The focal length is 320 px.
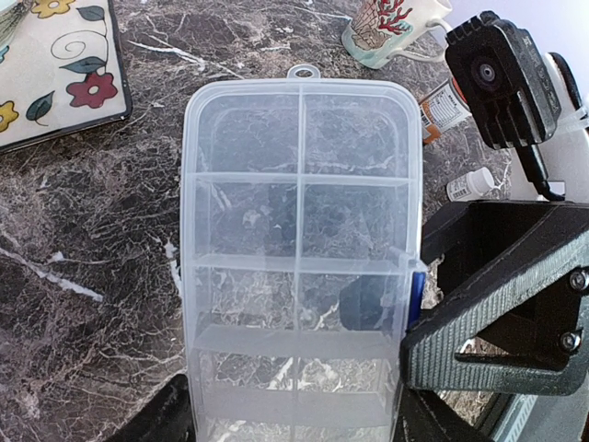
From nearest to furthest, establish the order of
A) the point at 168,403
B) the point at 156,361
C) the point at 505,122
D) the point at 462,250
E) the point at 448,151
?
the point at 168,403 < the point at 505,122 < the point at 462,250 < the point at 156,361 < the point at 448,151

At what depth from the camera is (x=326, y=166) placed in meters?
0.082

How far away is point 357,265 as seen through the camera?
3.24 inches

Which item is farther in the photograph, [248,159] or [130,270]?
[130,270]

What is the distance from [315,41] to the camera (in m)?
0.355

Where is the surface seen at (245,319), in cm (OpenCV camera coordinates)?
(-1.2, 2.7, 8.5)

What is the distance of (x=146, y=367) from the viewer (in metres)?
0.172

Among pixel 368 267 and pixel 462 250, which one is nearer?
pixel 368 267

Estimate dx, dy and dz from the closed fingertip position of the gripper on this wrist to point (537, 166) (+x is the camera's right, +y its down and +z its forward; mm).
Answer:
(102, -77, 9)

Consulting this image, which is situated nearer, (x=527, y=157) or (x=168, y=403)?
(x=168, y=403)

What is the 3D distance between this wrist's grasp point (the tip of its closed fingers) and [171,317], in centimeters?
12.5

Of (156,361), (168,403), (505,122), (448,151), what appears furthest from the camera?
(448,151)

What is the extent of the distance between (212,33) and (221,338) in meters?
0.311

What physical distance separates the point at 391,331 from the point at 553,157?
0.102 metres

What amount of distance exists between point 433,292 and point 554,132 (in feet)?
0.794

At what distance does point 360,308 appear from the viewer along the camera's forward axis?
83 millimetres

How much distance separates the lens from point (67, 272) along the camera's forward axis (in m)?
0.168

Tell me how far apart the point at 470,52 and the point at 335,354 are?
121 mm

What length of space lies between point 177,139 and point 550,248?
241 millimetres

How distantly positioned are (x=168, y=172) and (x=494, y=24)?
217 millimetres

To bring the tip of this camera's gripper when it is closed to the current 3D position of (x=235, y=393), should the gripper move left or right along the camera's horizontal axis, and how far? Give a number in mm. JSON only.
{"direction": "left", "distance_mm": 18}

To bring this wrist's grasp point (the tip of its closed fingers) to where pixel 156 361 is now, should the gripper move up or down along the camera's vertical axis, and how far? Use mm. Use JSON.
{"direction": "down", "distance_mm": 35}

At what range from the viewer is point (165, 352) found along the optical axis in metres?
0.181

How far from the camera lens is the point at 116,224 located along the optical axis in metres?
0.193

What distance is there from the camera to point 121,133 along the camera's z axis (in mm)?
213

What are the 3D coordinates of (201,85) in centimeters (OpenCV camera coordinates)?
(-7.7, -12.3, 25.8)

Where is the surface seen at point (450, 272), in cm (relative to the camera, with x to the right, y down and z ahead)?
(7.7, 2.3, 13.3)
